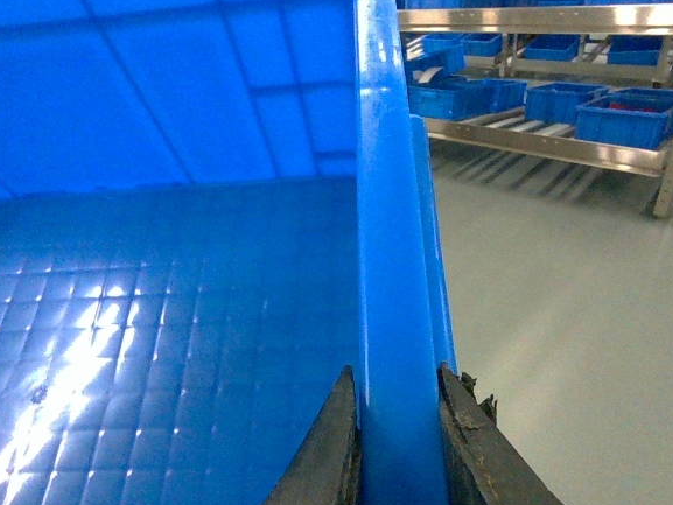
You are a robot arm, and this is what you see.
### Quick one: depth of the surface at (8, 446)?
roughly 25.4 cm

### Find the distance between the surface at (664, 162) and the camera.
roughly 178.0 cm

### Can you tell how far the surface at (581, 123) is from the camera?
roughly 191.3 cm

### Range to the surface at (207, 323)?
roughly 27.9 cm

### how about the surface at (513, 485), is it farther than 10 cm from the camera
nope

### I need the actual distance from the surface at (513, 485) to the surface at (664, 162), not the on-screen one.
roughly 214.7 cm

